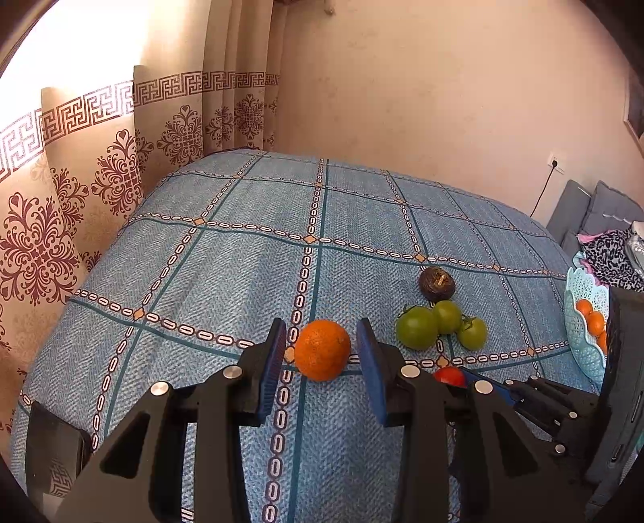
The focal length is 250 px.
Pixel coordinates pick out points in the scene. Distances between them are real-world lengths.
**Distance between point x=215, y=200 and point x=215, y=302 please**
Roughly 16.3 cm

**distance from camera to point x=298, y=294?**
Roughly 20.5 cm

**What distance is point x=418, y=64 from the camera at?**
Roughly 72.0 cm

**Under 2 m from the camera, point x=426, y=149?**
Yes

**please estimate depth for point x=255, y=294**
Roughly 19.3 cm

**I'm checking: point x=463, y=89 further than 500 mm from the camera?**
Yes

